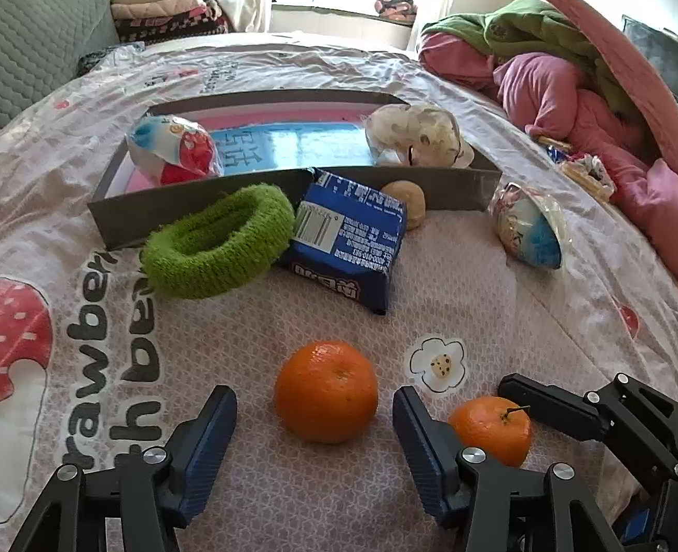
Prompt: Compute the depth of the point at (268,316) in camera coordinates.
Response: 5.6 in

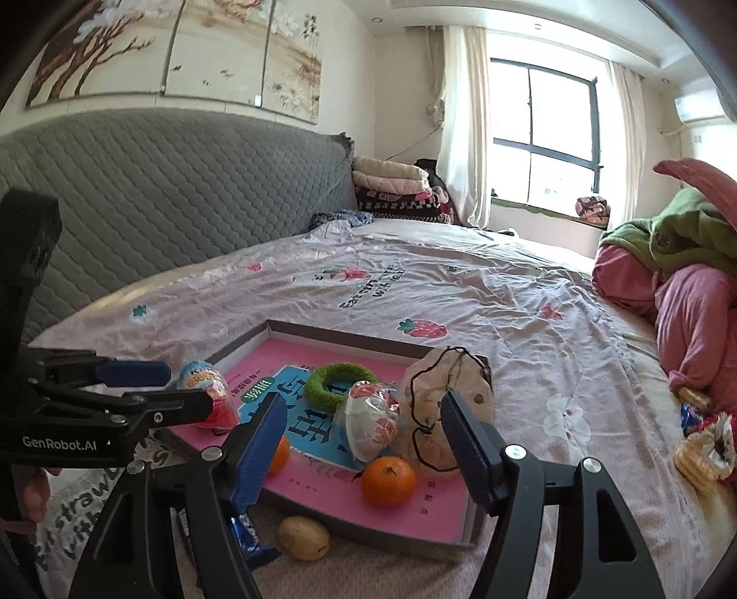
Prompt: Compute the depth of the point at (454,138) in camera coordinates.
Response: 81.1 in

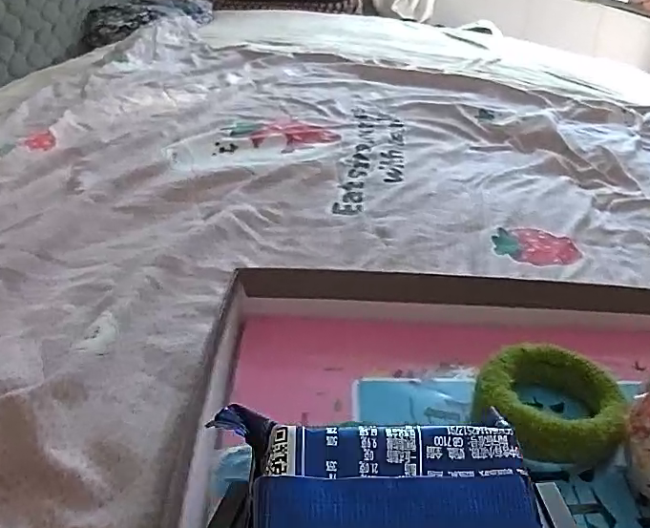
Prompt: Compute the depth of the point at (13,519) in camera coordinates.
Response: 7.6 in

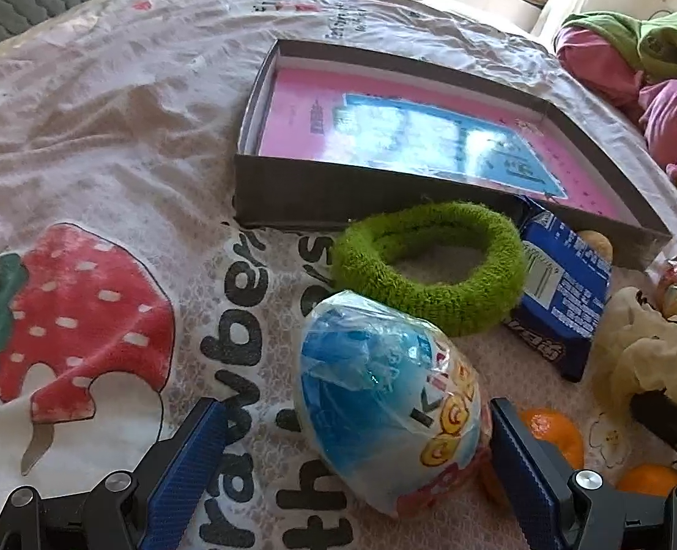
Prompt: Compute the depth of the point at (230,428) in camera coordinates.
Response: 4.2 in

